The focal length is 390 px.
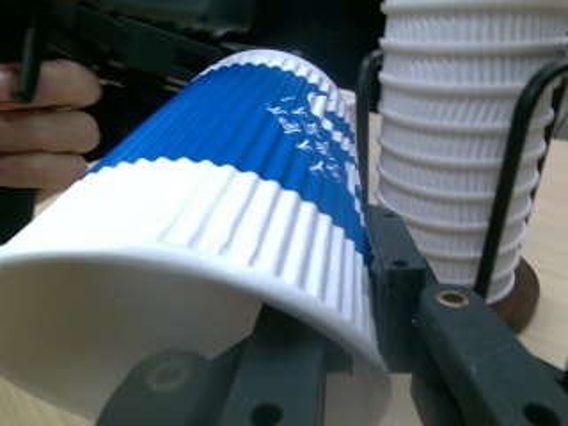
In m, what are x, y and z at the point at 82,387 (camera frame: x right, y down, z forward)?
(-0.049, 0.043, 0.098)

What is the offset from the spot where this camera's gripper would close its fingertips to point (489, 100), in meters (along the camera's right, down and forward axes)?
(0.060, -0.050, 0.031)

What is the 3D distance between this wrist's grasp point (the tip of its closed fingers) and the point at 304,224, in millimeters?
43

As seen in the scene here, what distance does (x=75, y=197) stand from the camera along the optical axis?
6.8 centimetres

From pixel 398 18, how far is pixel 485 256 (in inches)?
4.22

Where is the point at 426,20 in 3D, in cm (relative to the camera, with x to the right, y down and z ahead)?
(5.4, -7.3, 14.2)

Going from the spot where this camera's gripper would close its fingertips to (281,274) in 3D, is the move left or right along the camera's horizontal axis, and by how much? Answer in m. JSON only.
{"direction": "left", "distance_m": 0.019}

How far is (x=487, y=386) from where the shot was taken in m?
0.048

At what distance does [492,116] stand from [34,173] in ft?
0.582

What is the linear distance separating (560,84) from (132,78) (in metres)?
0.194

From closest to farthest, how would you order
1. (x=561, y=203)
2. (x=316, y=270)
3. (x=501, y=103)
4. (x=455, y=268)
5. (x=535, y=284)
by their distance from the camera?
(x=316, y=270) → (x=501, y=103) → (x=455, y=268) → (x=535, y=284) → (x=561, y=203)

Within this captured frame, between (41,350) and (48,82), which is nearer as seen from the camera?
(41,350)

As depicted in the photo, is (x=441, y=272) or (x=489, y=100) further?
(x=441, y=272)

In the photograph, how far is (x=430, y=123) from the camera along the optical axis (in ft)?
0.503

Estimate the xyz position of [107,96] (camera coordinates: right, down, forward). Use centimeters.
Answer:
(-7.9, -5.2, 18.1)

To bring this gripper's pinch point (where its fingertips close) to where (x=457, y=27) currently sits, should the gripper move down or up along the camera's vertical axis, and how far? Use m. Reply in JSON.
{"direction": "up", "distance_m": 0.074}

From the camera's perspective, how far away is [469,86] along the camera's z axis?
140mm

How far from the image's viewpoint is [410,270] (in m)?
0.073

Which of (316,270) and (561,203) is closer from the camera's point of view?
(316,270)

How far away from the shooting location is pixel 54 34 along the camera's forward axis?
15.2 centimetres

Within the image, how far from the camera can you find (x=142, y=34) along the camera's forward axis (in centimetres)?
15.7

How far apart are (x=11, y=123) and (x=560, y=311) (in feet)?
0.870

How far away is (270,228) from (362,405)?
0.142 ft

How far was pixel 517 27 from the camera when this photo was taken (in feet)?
0.426

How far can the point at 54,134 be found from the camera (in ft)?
0.511

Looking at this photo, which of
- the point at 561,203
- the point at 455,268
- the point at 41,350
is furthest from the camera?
the point at 561,203
